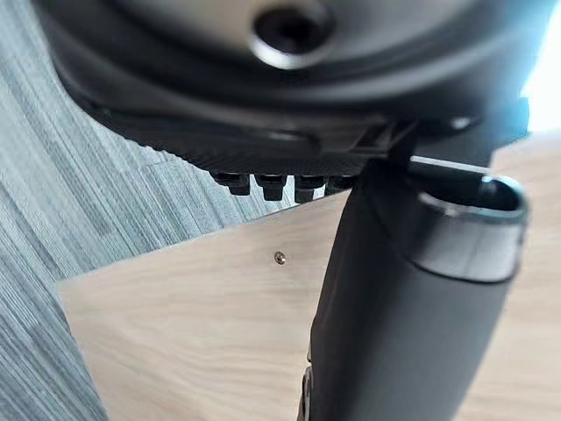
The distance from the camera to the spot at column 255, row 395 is 8.0in.
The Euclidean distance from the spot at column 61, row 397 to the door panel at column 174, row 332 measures 20.1in.
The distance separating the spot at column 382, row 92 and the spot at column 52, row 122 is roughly 32.0in.
